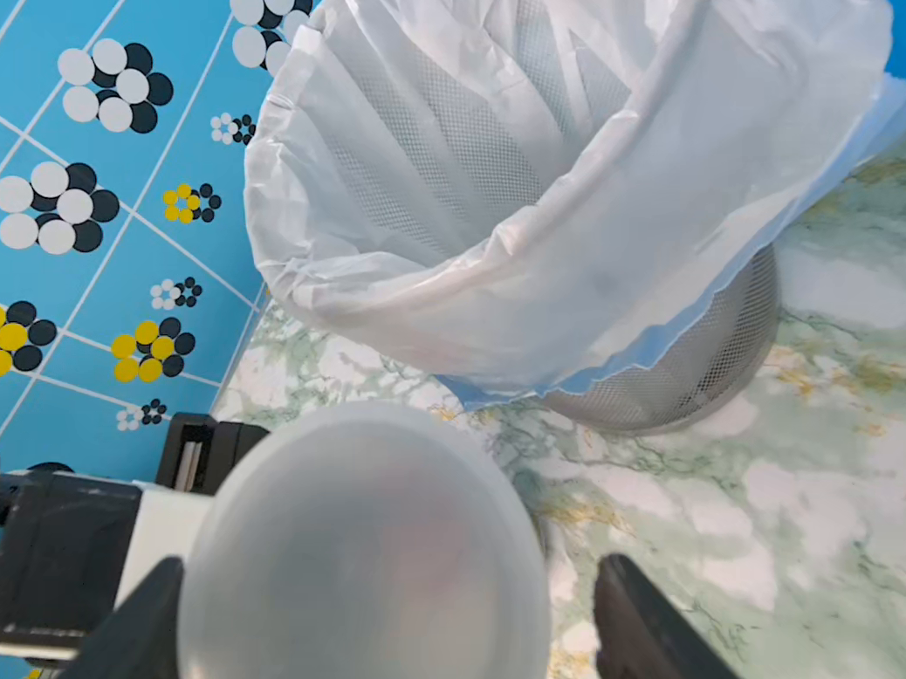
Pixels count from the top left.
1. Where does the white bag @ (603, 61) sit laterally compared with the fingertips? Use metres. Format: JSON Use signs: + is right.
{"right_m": 0.129}
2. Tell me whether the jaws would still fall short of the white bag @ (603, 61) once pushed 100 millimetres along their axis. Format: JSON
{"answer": true}
